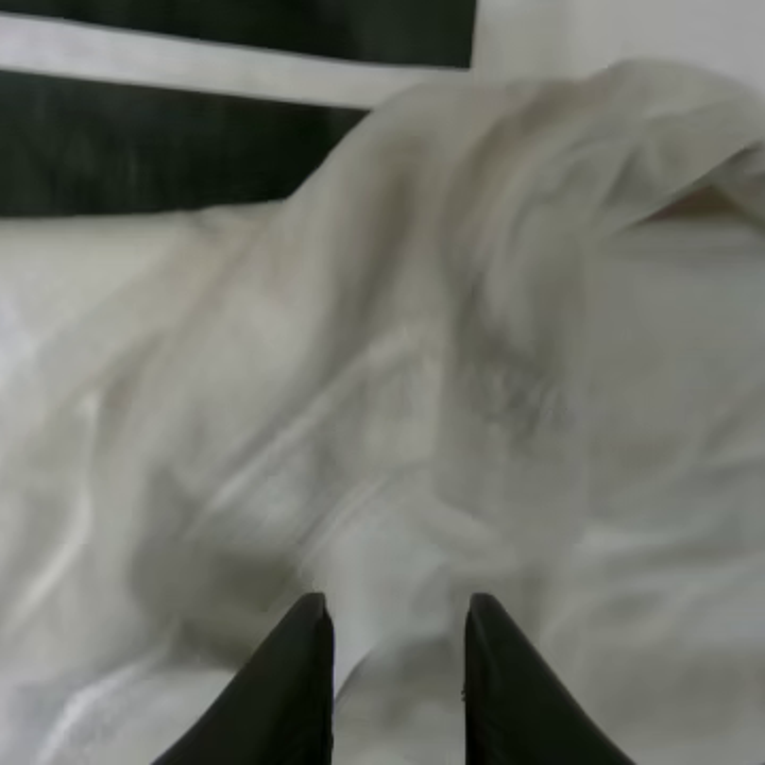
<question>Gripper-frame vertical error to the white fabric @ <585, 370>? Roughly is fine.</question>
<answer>0.02 meters up</answer>
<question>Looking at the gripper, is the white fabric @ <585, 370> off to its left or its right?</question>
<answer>right</answer>
